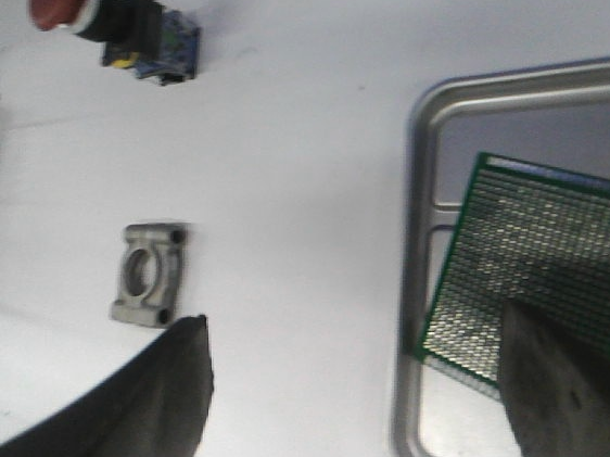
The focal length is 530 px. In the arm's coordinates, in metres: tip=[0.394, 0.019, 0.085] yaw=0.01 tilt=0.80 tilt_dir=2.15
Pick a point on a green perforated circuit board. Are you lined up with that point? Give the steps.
Green perforated circuit board: pixel (543, 270)
Spot straight below the gripper: (474, 353)
Gap right in the image ≈ 0.026 m
Gap up in the image ≈ 0.026 m
Image right, in the arm's axes = (cos(yaw), sin(yaw)) = (cos(0.01), sin(0.01)) = (1.000, 0.010)
Image up, in the arm's axes = (-sin(yaw), cos(yaw)) = (-0.010, 1.000)
Move = gap right * image right + gap up * image up = 0.026 * (1.000, 0.010) + 0.026 * (-0.010, 1.000) = (0.026, 0.026) m
Goal = tip + move = (0.394, 0.019) + (0.026, 0.026) = (0.420, 0.045) m
Distance to move = sqrt(0.026^2 + 0.026^2) = 0.037 m
Lined up (within 0.02 m)? 0.037 >= 0.02, so no
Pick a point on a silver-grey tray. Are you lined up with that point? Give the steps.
Silver-grey tray: pixel (418, 173)
Spot straight below the gripper: (474, 353)
Gap right in the image ≈ -0.014 m
Gap up in the image ≈ 0.067 m
Image right, in the arm's axes = (cos(yaw), sin(yaw)) = (cos(0.01), sin(0.01)) = (1.000, 0.010)
Image up, in the arm's axes = (-sin(yaw), cos(yaw)) = (-0.010, 1.000)
Move = gap right * image right + gap up * image up = -0.014 * (1.000, 0.010) + 0.067 * (-0.010, 1.000) = (-0.015, 0.067) m
Goal = tip + move = (0.394, 0.019) + (-0.015, 0.067) = (0.379, 0.086) m
Distance to move = sqrt((-0.015)^2 + 0.067^2) = 0.069 m
Lined up (within 0.02 m)? 0.069 >= 0.02, so no
